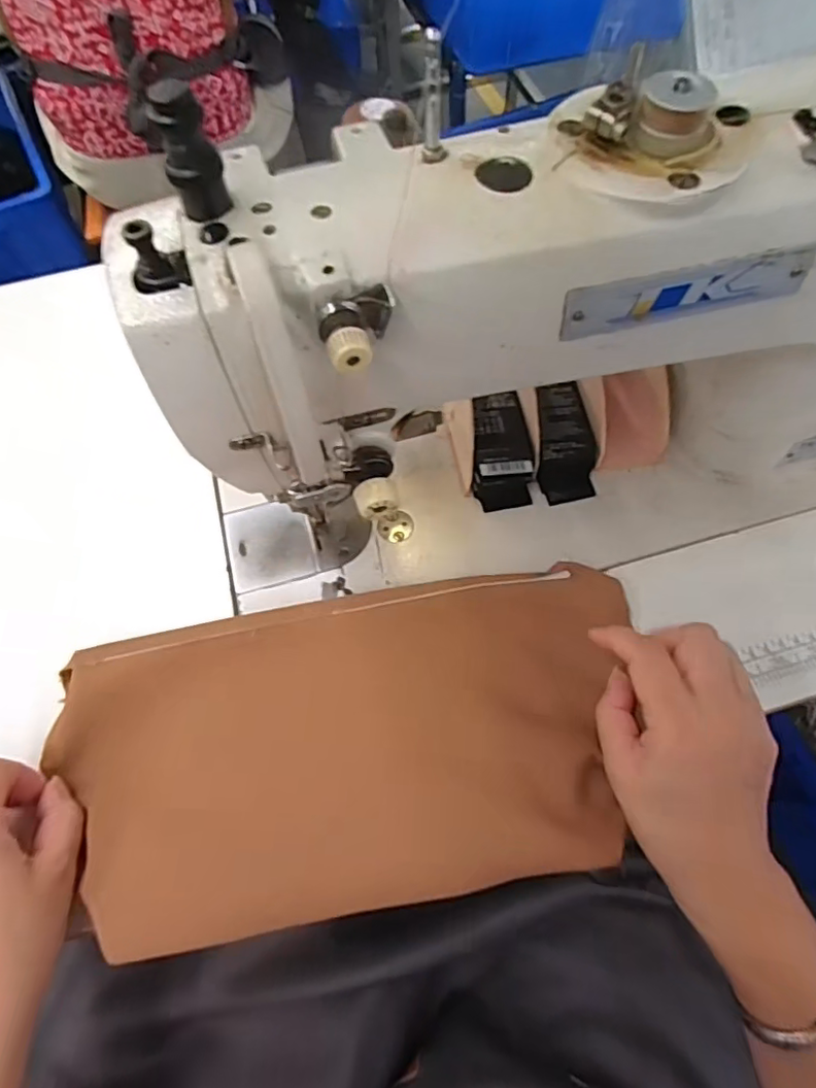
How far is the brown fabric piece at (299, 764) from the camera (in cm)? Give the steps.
Endpoints: (44, 772), (613, 657)
True span ~ 32.5 cm
Span in the image = sqrt((613 - 44)**2 + (772 - 657)**2) = 581 px
Focal length ~ 590 px
Distance from the camera = focal length * true span / span in the image = 590 * 32.5 / 581 = 33.0 cm
